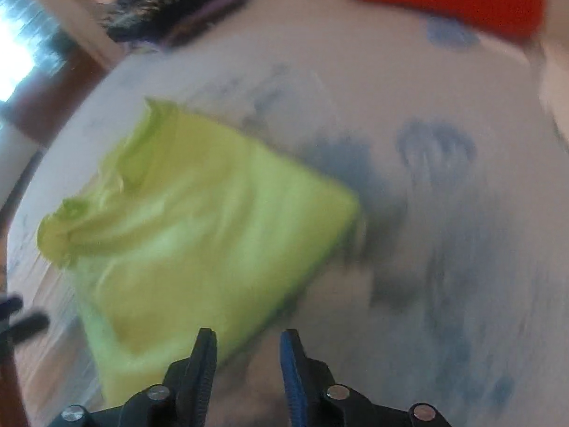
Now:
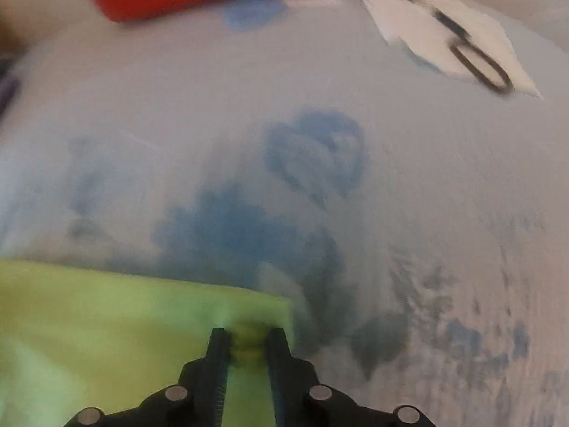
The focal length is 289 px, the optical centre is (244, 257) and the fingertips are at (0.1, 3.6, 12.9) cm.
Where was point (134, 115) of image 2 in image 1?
[325, 66]
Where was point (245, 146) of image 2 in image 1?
[389, 123]
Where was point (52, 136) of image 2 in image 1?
[260, 53]
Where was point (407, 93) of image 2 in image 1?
[529, 150]
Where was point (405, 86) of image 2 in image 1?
[531, 144]
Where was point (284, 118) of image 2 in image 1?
[427, 119]
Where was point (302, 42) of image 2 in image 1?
[472, 75]
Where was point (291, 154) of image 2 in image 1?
[419, 146]
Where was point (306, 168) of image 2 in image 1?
[419, 158]
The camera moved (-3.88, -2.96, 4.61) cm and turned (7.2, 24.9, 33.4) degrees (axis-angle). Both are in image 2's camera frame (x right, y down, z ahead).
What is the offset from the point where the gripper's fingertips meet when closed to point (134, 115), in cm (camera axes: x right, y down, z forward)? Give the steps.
In image 1: (325, 66)
Lens distortion: too large to triangulate
Estimated depth ≈ 18.3 cm
Right of the camera ≈ -8.1 cm
Down from the camera ≈ -10.5 cm
From the fingertips = (right, down, depth) - fingertips = (-8.1, -10.5, 18.3) - (0.1, 3.6, 12.9) = (-8.2, -14.1, 5.4) cm
Between the fingers? no
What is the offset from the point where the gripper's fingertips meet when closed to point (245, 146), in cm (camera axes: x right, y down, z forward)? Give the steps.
In image 1: (389, 123)
Lens distortion: too large to triangulate
Estimated depth ≈ 15.2 cm
Right of the camera ≈ 0.1 cm
Down from the camera ≈ -6.1 cm
From the fingertips = (right, down, depth) - fingertips = (0.1, -6.1, 15.2) - (0.1, 3.6, 12.9) = (0.0, -9.7, 2.3) cm
Between the fingers? no
